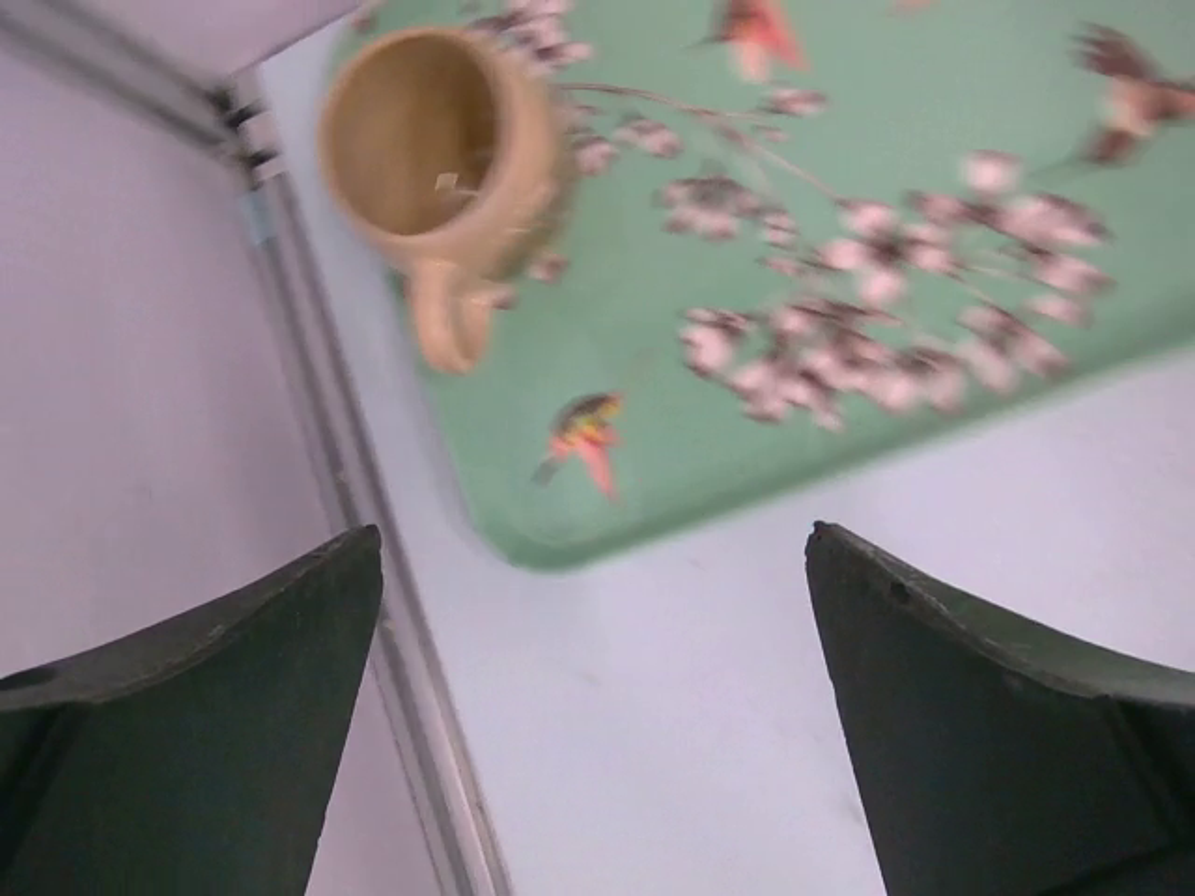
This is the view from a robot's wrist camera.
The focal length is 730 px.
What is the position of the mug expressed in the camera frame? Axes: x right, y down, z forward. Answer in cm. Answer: (-7.5, -13.9, 34.3)
